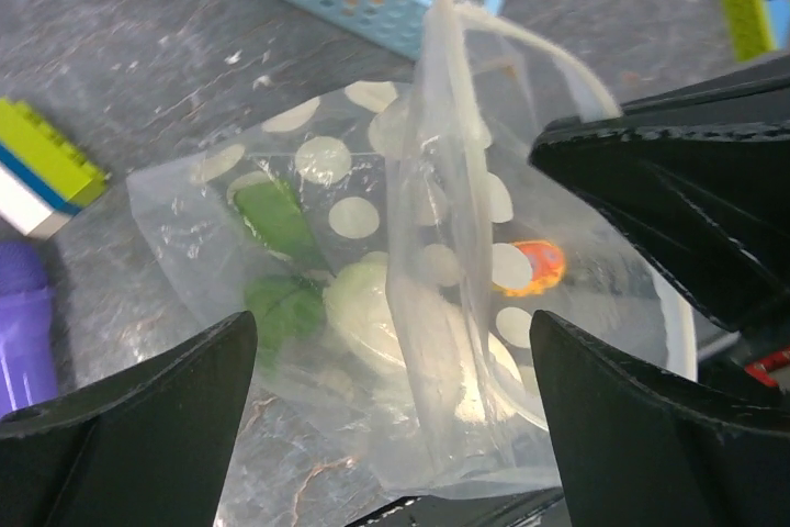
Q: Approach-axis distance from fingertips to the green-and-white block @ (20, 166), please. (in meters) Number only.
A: 0.136
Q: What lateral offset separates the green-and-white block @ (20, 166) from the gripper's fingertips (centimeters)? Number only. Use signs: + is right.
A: -21.5
